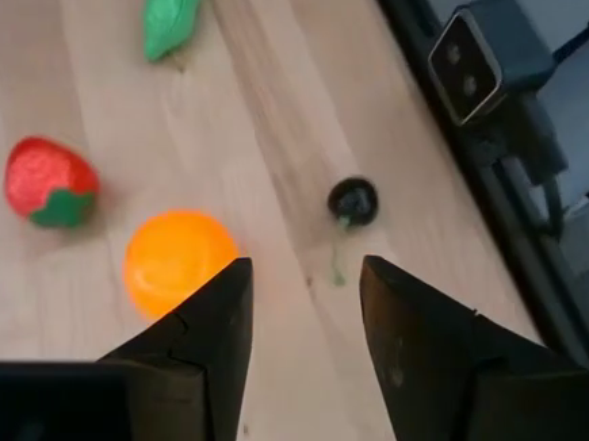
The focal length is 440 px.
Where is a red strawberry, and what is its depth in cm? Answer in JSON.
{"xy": [52, 179], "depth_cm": 20.2}
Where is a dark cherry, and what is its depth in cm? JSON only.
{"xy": [352, 200], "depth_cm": 21.3}
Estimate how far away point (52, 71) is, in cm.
26.9
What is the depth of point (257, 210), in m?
0.233
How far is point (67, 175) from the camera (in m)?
0.205
